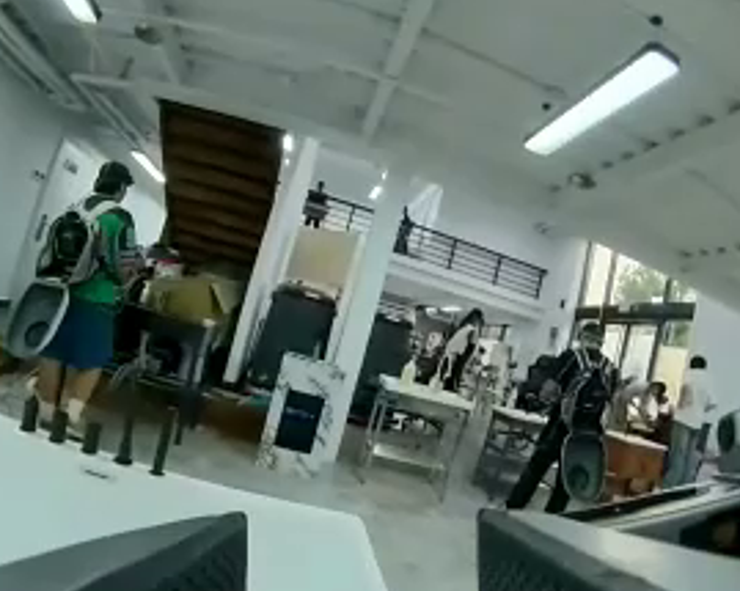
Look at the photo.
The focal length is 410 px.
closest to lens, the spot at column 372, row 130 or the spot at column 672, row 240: the spot at column 372, row 130
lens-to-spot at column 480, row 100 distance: 2.88m
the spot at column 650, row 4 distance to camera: 1.54m
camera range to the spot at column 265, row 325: 3.65m
